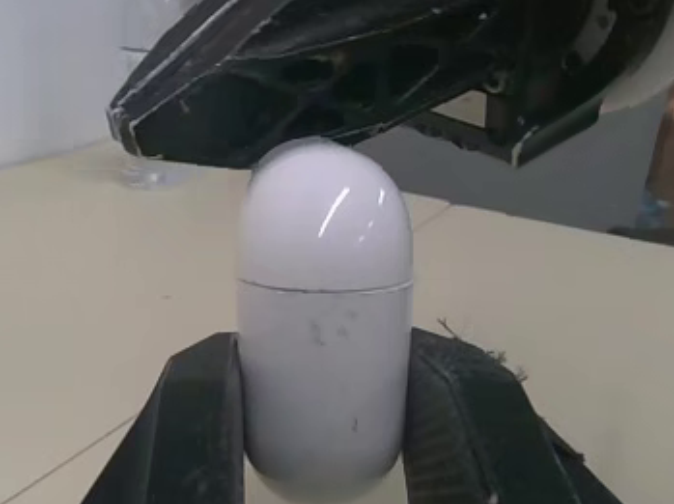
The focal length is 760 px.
Q: open gripper how much for the lid located at column 325, row 217? Roughly is fine. Reply in plain English.
A: Maybe 2 centimetres.
